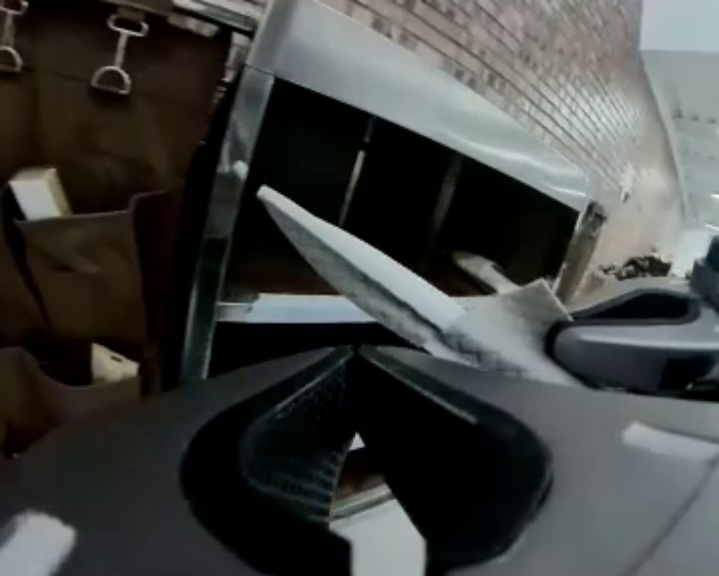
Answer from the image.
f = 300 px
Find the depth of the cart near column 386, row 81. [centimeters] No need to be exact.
25 centimeters
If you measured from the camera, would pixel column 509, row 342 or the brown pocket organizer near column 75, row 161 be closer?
Pixel column 509, row 342
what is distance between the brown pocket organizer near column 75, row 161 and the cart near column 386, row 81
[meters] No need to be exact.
0.30 meters
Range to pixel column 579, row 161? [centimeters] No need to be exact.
148 centimeters
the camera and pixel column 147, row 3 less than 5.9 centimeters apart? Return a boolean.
False
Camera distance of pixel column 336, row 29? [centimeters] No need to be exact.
20 centimeters
